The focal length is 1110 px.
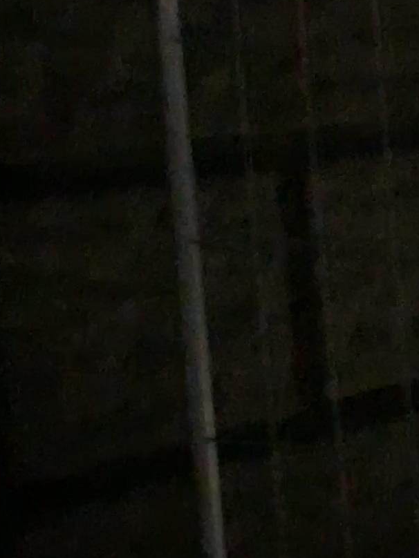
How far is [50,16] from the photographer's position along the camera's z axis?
1.75 meters

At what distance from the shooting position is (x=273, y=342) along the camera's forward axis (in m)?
2.04

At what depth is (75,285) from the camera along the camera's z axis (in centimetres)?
183

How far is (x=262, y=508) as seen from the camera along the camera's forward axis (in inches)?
80.8

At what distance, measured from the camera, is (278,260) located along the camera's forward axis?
200 cm

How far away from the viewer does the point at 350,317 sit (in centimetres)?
207

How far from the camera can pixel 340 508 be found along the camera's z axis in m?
2.12

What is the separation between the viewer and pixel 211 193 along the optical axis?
6.33 feet
